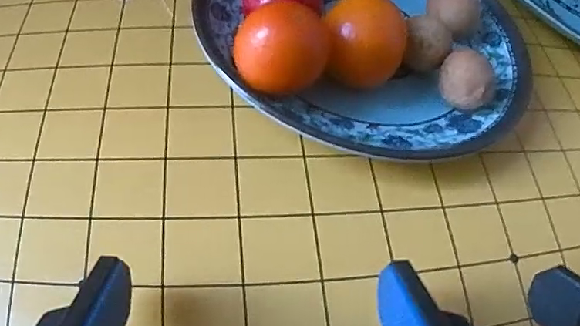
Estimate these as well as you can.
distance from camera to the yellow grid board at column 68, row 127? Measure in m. Looks like 0.161 meters.
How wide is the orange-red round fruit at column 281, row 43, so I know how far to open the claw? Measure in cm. Something like 3.1 centimeters.
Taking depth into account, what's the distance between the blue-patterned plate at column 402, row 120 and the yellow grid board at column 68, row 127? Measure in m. Estimated: 0.122 meters.
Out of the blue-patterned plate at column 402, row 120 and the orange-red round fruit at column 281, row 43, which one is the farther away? I think the blue-patterned plate.
